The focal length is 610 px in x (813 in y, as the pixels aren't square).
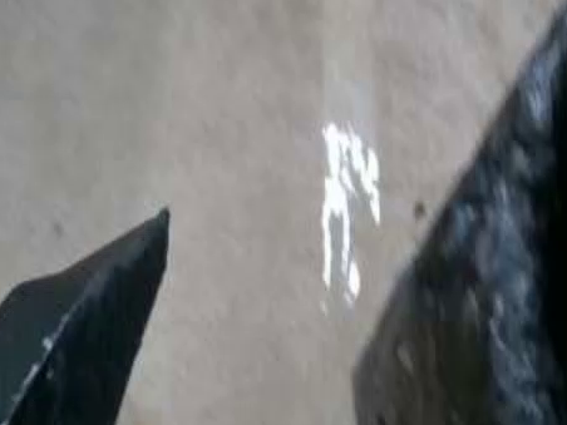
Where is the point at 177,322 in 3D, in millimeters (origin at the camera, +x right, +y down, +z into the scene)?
(-73, 59, 445)

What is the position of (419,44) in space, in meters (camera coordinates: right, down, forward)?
(0.124, -0.113, 0.546)

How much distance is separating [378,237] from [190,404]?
0.542ft

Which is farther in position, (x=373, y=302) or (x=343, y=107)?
(x=343, y=107)

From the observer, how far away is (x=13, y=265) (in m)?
0.470

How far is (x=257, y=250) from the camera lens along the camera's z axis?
1.529 feet

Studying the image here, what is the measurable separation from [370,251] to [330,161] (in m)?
0.070

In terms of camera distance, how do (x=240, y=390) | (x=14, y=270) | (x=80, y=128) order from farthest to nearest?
(x=80, y=128) > (x=14, y=270) > (x=240, y=390)

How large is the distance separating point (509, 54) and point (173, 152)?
0.302 meters

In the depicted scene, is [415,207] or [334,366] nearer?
[334,366]

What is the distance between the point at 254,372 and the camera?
0.426 metres

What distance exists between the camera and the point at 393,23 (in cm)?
55.8

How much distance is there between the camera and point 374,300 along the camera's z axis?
1.462 feet

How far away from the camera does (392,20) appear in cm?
55.8

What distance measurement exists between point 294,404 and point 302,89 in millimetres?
210

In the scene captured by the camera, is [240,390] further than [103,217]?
No

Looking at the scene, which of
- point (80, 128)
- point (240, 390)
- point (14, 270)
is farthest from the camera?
point (80, 128)

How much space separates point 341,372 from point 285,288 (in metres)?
0.064

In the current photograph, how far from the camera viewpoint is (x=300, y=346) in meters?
0.432

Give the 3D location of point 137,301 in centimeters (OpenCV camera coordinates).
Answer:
(-2.4, 1.1, 10.7)

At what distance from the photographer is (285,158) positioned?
0.501m

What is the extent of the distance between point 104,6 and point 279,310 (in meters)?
0.281

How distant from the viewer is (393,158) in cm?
49.7
